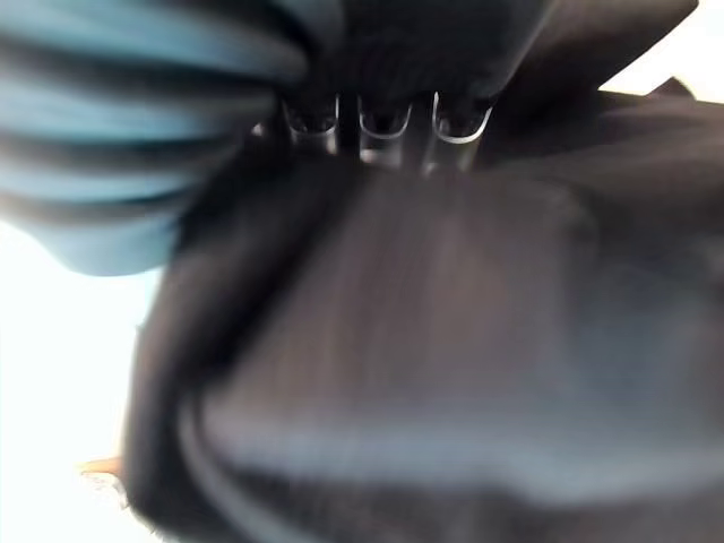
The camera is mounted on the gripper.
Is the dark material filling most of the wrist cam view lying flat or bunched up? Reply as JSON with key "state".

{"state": "bunched up"}

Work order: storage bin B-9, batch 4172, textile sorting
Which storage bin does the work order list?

The work order lists storage bin B-9.

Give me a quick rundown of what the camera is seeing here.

A large, blurry dark mass that looks like fabric fills most of the frame, very close to the lens. A ribbed light-blue shape is at the upper left, with a row of clear, rounded tips near the top centre. The background on the left is blown out to white.

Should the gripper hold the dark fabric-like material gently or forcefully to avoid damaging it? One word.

Gently

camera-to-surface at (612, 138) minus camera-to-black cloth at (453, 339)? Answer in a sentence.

The depth offset of the surface at (612, 138) relative to the black cloth at (453, 339) is 3.2 centimeters.

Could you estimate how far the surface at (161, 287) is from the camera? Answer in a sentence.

Relative to the camera, the surface at (161, 287) sits at a depth of 7.2 centimeters.

